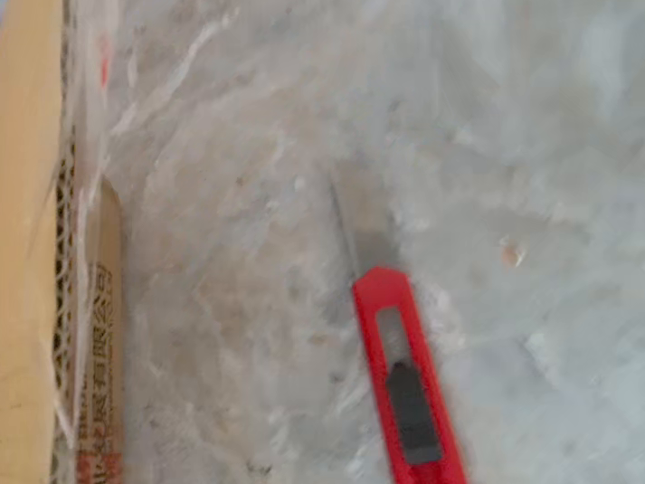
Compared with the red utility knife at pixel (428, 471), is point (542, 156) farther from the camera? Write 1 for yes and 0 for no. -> 1
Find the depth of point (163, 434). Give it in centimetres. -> ~28.8 cm.
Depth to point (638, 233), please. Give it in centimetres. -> ~29.3 cm.
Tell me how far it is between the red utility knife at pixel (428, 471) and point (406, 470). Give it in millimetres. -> ~8 mm.
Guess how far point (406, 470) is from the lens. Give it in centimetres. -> ~26.5 cm.
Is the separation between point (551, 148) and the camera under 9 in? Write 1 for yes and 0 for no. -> 0
